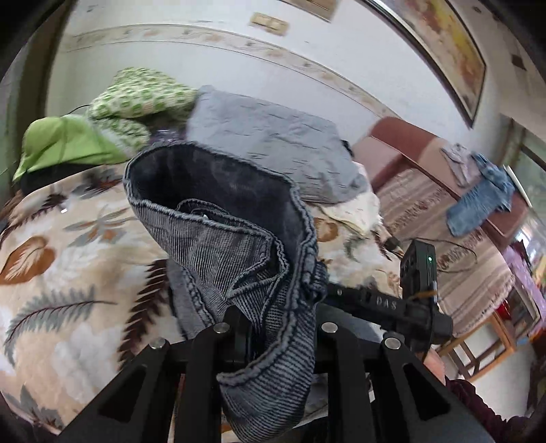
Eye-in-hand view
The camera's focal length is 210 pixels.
Point x=281, y=61 lies at roughly 0.74 m from the camera.
The camera's distance to point x=354, y=302 comes out to 0.18 m.
Looking at point x=126, y=238 and point x=320, y=63, the camera sits closer to point x=126, y=238.
The z-distance from the camera to point x=289, y=69 is 0.77 m.
